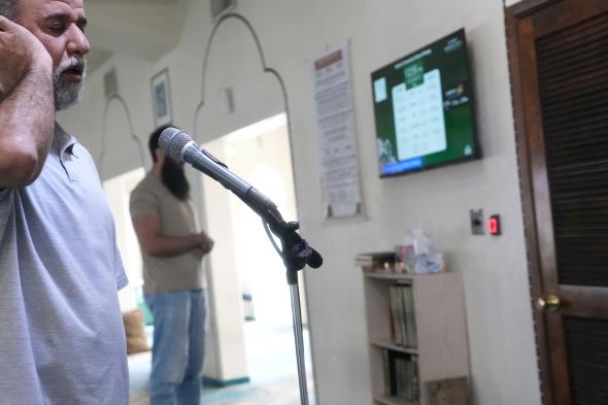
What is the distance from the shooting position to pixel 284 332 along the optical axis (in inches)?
348

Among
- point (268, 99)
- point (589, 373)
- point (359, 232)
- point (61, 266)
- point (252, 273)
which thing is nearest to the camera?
point (61, 266)

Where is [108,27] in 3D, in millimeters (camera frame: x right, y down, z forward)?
(-1483, -1333, 5777)

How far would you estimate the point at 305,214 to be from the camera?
15.1 feet

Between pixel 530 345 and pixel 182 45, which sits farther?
pixel 182 45

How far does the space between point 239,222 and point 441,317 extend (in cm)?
778

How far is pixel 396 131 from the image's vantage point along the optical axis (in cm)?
352

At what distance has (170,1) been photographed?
596cm

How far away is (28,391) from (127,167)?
20.9ft

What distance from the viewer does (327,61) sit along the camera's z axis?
415cm

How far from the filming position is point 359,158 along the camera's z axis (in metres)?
4.00

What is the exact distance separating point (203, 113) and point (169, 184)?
188 cm

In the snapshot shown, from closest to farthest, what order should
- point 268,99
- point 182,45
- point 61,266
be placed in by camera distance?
point 61,266 → point 268,99 → point 182,45

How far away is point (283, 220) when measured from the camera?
4.38 feet

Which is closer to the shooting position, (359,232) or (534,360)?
(534,360)

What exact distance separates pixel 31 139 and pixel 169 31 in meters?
5.25

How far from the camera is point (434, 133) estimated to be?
323 cm

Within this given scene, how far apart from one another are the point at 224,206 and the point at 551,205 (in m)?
3.60

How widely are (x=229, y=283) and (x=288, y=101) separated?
191cm

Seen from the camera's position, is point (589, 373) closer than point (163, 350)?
Yes

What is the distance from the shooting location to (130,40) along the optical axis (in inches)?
237

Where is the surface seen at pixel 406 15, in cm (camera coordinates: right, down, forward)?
(45, -82, 349)

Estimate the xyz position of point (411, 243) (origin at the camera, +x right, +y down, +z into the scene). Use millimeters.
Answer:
(465, 180, 3412)
